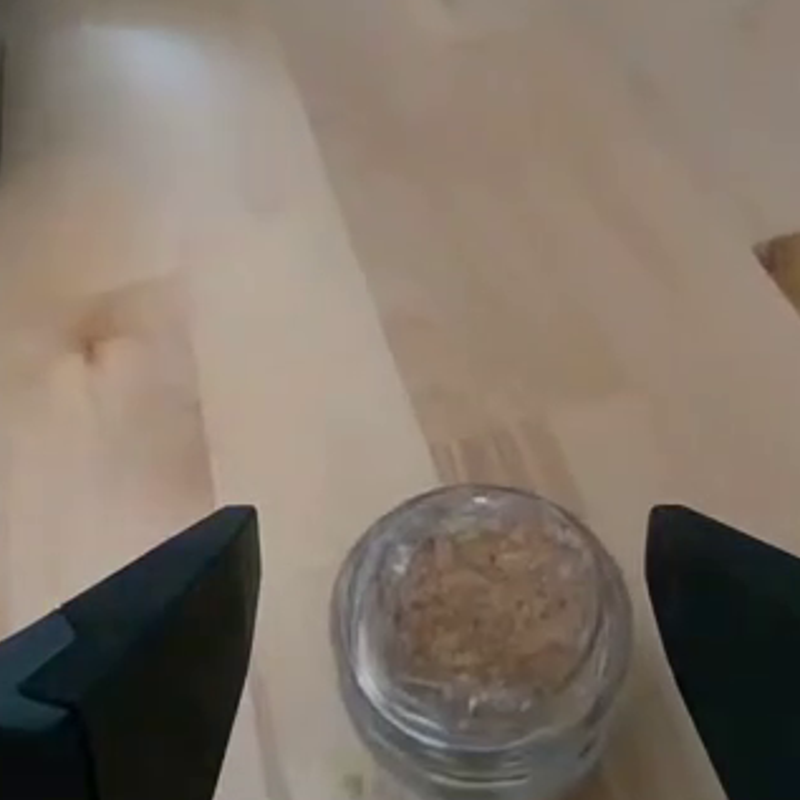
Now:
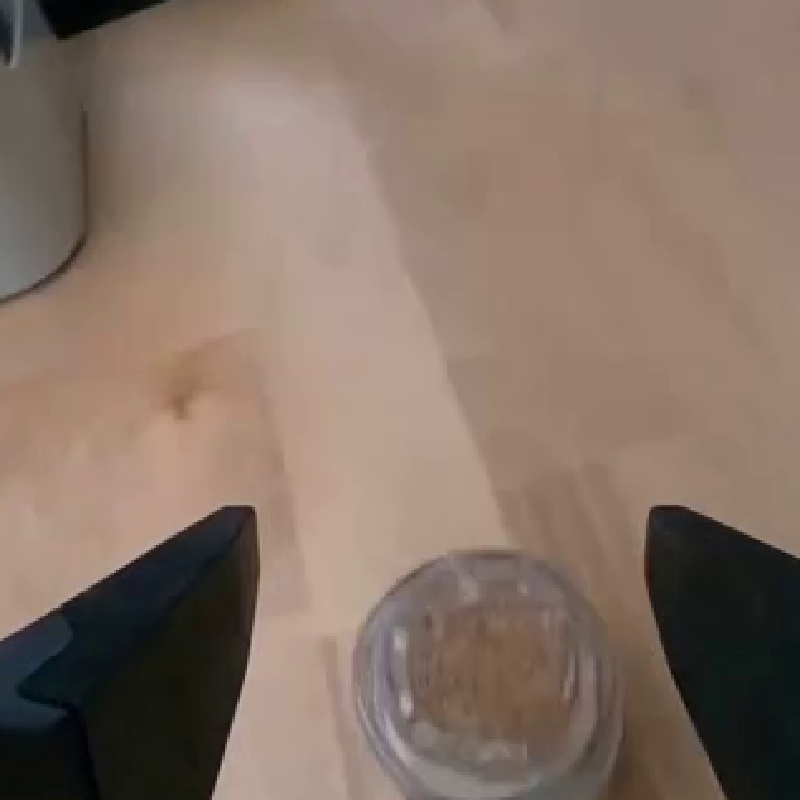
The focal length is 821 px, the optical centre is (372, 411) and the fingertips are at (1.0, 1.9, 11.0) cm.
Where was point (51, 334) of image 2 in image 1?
out of view
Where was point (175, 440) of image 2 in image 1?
[82, 384]
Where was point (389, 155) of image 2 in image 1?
[328, 111]
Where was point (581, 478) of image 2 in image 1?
[518, 434]
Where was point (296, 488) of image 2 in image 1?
[214, 435]
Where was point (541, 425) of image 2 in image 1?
[478, 380]
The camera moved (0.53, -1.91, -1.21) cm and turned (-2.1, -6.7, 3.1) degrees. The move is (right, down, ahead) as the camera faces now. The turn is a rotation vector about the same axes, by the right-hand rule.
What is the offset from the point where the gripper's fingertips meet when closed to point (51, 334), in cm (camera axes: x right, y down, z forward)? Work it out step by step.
Match in image 1: out of view, so can't triangulate
Depth by eye ≈ 25.8 cm
Right of the camera = (x - centre x) × depth / focal length = (51 - 372) × 25.8 / 821 = -10.1 cm
Down from the camera = (y - centre y) × depth / focal length = (334 - 411) × 25.8 / 821 = -2.4 cm
Offset = (right, down, depth) - fingertips = (-10.1, -2.4, 25.8) - (1.0, 1.9, 11.0) = (-11.1, -4.3, 14.8) cm
Between the fingers? no
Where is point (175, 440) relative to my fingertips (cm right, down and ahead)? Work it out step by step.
Match in image 1: (82, 384)
Lens distortion: small
Corrected for the turn = (82, 384) rotated by (2.1, 6.7, -3.1) degrees = (184, 368)
Disparity in y = 368 - 440 = -72 px
Pixels from centre = 368 - 411 = -43 px
Depth = (focal length × move down - pixels from centre × move ahead) / disparity = (821 × (-1.91) - (-43) × (-1.21)) / (-72) = (-1568.11 - 52.03) / (-72) = -1620.14 / (-72) = 22.5 cm
Right of the camera = (x - centre x) × depth / focal length = (175 - 372) × 22.5 / 821 = -5.4 cm
Down from the camera = (y - centre y) × depth / focal length = (440 - 411) × 22.5 / 821 = 0.8 cm
Offset = (right, down, depth) - fingertips = (-5.4, 0.8, 22.5) - (1.0, 1.9, 11.0) = (-6.4, -1.1, 11.5) cm
Between the fingers? no
